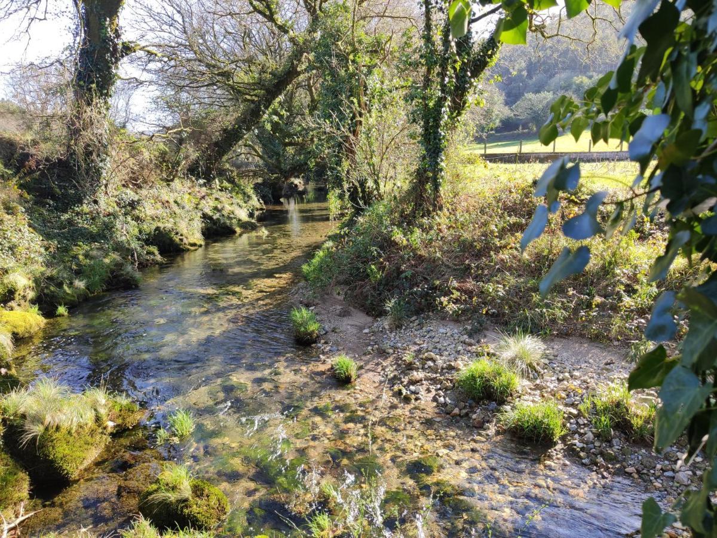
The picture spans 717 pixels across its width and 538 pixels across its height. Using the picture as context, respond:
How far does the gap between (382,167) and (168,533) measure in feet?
34.0

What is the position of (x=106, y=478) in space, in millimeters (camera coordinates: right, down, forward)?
(-2849, 2364, 4633)

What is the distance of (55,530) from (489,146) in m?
36.0

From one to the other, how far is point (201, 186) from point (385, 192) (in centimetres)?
1316

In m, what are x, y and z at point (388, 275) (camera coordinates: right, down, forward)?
(0.64, 0.15, 8.88)

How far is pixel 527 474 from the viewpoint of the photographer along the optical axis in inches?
165

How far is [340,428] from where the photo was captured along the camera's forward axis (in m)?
5.28

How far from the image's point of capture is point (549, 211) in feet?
2.48

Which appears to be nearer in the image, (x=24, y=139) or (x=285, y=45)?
(x=24, y=139)

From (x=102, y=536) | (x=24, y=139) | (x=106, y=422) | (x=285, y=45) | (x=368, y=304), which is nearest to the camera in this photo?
(x=102, y=536)

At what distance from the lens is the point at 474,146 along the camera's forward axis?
11.9 metres

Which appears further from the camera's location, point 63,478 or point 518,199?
point 518,199

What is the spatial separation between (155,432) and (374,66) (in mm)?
11223

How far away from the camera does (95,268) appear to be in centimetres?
1198

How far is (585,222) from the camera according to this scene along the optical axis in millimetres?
686

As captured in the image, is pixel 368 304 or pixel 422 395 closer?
pixel 422 395

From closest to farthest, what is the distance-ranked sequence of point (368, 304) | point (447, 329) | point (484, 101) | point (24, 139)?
point (447, 329), point (368, 304), point (484, 101), point (24, 139)

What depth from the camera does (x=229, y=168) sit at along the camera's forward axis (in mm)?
24172

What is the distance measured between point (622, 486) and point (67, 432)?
6.12m

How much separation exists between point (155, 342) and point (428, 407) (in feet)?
18.8

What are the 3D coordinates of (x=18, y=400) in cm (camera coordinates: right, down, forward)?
(-421, 163, 509)

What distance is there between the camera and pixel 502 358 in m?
5.77

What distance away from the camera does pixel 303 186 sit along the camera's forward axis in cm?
3897
